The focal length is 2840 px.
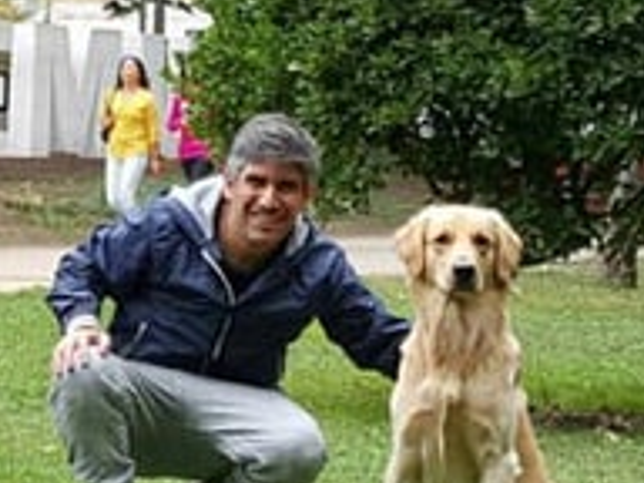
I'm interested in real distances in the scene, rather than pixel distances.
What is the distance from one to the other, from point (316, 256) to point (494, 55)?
436cm

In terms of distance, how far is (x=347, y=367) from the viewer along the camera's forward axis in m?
15.2

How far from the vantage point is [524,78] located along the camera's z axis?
1177 cm

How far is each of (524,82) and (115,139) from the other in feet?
46.6

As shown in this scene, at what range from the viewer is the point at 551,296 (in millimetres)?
21490

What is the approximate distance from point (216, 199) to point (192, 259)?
0.57 ft

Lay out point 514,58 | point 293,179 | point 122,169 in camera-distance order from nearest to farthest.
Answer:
point 293,179
point 514,58
point 122,169

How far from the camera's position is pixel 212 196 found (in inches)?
301

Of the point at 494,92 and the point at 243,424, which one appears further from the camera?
the point at 494,92

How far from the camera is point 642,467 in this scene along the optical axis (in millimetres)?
11429

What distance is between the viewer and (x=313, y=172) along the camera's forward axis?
7.50m

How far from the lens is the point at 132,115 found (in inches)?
1010

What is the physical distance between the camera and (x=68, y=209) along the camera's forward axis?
30.8 metres

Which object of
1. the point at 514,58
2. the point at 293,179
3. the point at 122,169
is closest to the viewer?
the point at 293,179

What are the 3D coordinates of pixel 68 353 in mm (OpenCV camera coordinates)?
(-653, 291, 7313)

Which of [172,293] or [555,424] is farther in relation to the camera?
[555,424]

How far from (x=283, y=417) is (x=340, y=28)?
4591mm

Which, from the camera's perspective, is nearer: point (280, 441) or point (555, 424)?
point (280, 441)

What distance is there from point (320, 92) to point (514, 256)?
473 centimetres

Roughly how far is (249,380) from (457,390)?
0.74m

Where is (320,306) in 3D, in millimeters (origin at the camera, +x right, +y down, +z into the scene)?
(-5, 178, 7761)

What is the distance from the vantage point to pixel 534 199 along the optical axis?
500 inches

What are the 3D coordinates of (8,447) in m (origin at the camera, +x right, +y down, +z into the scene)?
(-1.21, 0.80, 10.90)
